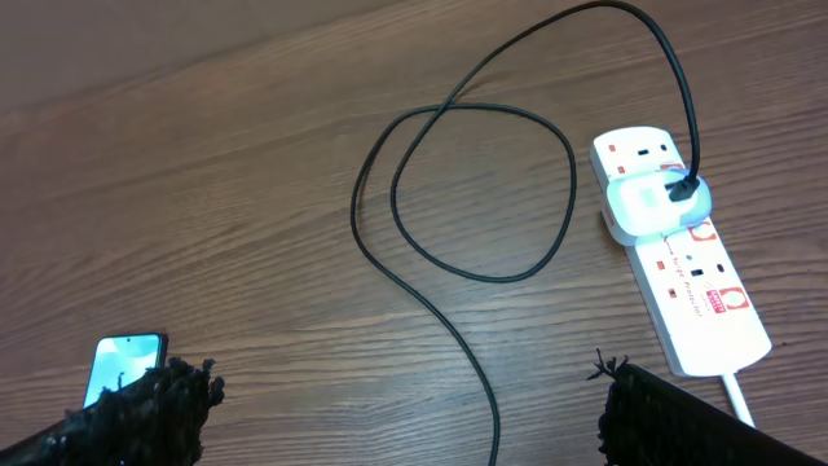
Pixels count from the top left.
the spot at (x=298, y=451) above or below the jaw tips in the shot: below
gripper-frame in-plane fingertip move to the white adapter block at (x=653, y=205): right by 18 centimetres / down by 4 centimetres
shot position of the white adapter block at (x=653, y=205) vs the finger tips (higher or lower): higher
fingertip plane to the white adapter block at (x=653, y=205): 22 centimetres
